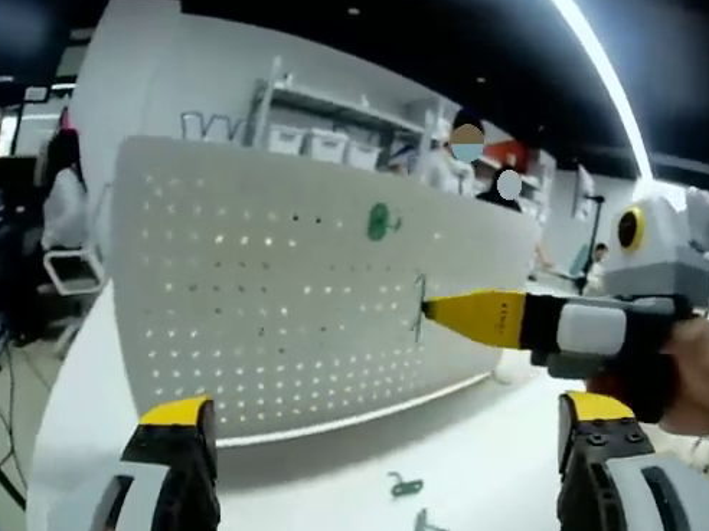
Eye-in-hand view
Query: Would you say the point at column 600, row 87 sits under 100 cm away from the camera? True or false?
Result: false
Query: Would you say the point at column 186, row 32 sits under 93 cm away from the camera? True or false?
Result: false
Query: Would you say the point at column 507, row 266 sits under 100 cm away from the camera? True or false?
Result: true
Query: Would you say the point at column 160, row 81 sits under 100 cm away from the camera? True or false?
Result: false
